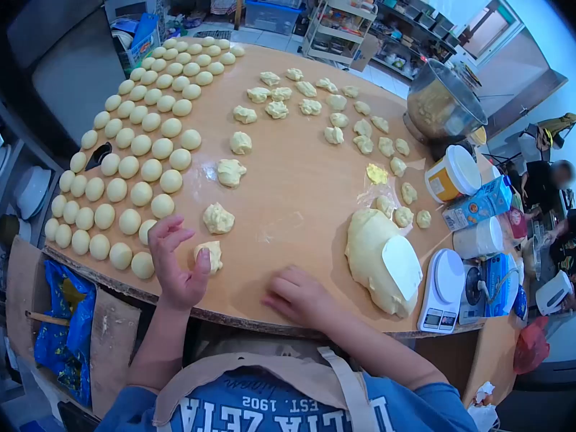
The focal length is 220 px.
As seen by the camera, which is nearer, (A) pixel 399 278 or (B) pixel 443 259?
(A) pixel 399 278

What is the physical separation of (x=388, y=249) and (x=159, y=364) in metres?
0.410

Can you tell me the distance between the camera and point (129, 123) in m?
0.365

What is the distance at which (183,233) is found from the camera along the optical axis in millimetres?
221

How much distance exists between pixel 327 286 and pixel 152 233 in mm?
284

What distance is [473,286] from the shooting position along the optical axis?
16.74 inches

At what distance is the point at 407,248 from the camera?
1.178 ft

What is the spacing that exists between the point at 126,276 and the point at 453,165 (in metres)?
0.704

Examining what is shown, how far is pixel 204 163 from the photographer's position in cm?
37.9

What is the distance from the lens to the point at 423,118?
0.488 m

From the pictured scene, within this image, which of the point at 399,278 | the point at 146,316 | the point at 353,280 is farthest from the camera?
the point at 353,280

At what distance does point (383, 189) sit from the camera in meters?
0.459

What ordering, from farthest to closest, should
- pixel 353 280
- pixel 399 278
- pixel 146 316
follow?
pixel 353 280 > pixel 399 278 > pixel 146 316

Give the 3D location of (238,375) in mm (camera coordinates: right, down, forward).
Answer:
(-54, 171, 188)

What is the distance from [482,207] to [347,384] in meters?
0.485

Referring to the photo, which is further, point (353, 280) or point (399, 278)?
point (353, 280)

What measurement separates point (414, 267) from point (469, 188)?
265 millimetres

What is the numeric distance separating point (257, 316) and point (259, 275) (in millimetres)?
66

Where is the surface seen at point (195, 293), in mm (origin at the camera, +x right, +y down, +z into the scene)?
(-115, 94, 245)

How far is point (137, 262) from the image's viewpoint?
284 millimetres

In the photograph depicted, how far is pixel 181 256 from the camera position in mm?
322

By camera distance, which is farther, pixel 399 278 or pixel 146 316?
pixel 399 278

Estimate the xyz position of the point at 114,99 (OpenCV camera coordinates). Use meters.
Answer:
(-0.421, -0.290, 0.359)
